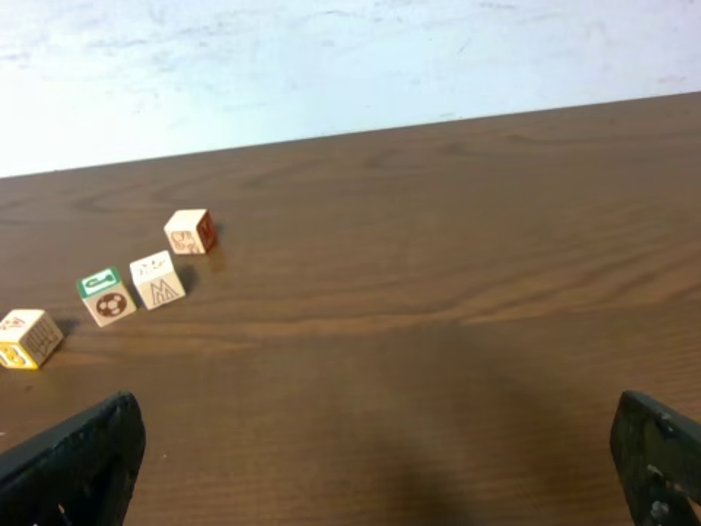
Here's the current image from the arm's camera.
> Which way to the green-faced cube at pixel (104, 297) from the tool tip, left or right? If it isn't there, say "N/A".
Left.
